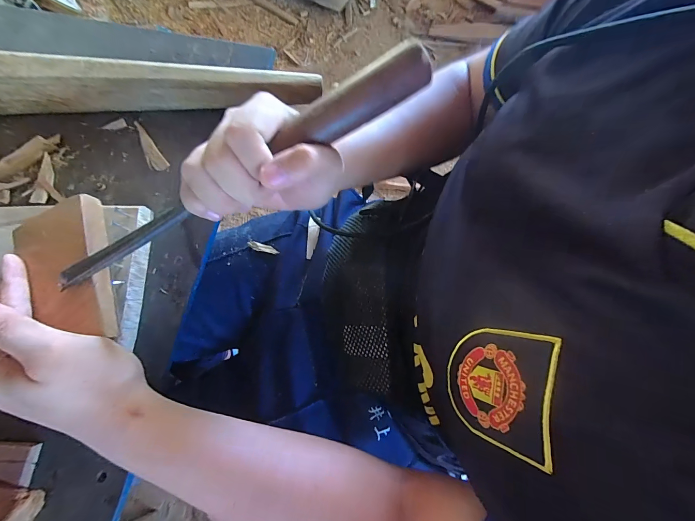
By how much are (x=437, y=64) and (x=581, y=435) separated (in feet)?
4.812

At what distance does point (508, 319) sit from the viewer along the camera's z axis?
19.1 centimetres

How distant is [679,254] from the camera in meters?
0.129

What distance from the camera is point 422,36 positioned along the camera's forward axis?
1320 millimetres

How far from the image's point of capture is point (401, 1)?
134.8cm

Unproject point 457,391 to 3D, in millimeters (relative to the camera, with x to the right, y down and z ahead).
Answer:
(74, 88, 212)

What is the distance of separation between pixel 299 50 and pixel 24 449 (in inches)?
56.22

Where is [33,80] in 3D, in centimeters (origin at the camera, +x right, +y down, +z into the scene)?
(-29.5, -16.9, 29.5)

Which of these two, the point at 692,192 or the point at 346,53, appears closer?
the point at 692,192

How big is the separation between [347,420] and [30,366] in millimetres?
279

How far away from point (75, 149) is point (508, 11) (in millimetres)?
1581

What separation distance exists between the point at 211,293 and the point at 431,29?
146.4 centimetres

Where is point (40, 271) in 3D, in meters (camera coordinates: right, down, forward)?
(-0.236, 0.008, 0.241)

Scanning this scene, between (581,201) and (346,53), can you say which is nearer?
(581,201)

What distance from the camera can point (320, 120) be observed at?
204 millimetres

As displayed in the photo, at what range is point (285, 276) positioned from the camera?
42.9 centimetres

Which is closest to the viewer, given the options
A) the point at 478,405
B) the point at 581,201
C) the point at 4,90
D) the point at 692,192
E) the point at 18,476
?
the point at 692,192

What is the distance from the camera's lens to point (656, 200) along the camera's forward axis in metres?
0.143

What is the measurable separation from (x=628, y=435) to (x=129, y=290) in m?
0.338

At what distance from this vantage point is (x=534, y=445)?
0.536 ft

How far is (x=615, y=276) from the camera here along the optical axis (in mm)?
147

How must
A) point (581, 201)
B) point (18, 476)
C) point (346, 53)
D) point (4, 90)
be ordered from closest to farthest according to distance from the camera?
point (581, 201)
point (18, 476)
point (4, 90)
point (346, 53)
